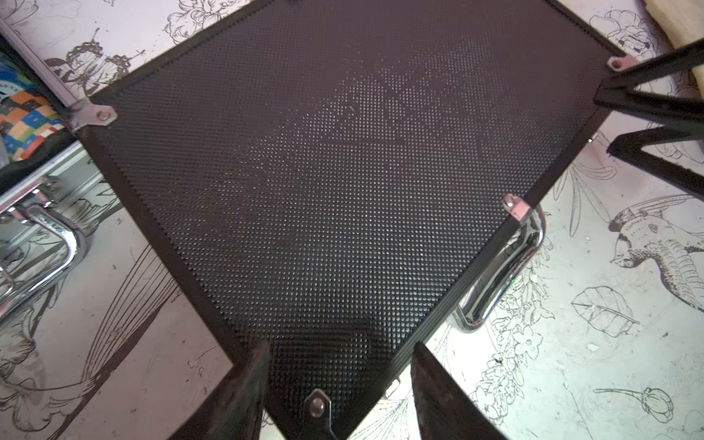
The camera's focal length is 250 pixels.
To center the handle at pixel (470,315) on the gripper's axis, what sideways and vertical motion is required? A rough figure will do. right by 9cm, down by 5cm
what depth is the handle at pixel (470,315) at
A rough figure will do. about 17cm
